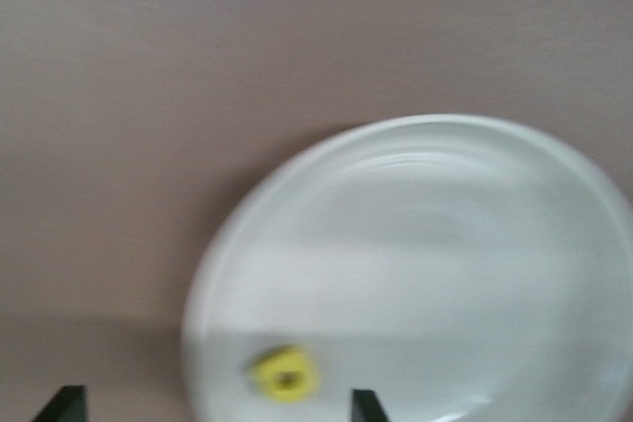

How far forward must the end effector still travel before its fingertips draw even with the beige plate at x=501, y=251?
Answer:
2.3 inches forward.
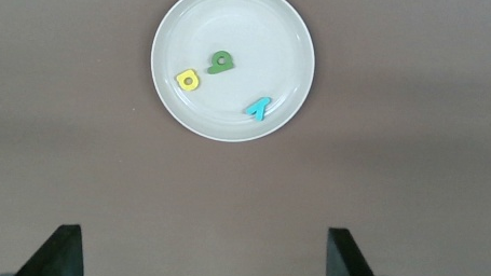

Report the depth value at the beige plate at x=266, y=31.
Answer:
Roughly 20.2 inches from the viewpoint.
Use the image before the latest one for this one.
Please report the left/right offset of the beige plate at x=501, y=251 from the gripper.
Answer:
Just about 4.9 inches right.
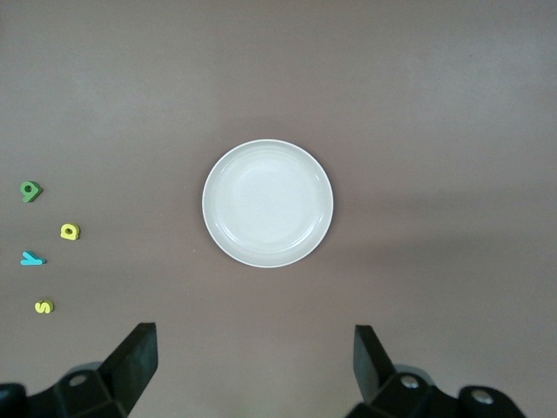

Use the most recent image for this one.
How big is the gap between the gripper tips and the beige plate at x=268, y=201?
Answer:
I'd put it at 14.7 inches.
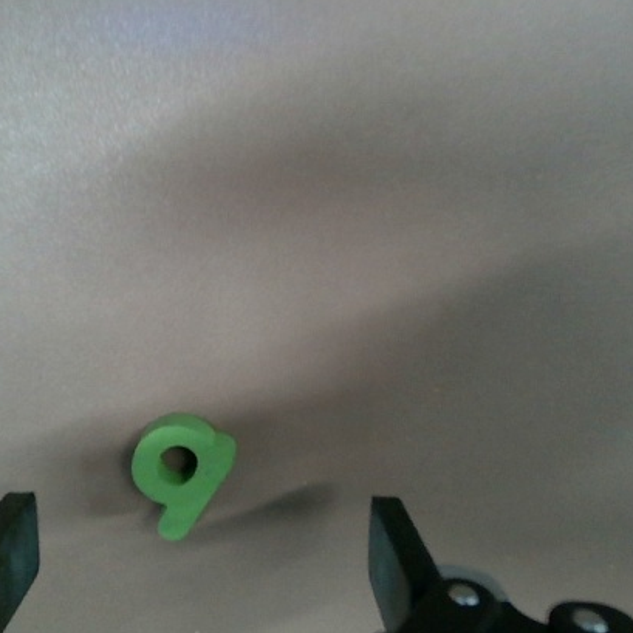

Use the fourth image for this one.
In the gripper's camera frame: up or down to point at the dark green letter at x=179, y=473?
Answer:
It has to go up to point at the dark green letter at x=179, y=473.
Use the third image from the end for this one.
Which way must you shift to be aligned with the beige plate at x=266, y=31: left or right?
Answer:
Right, no doubt.
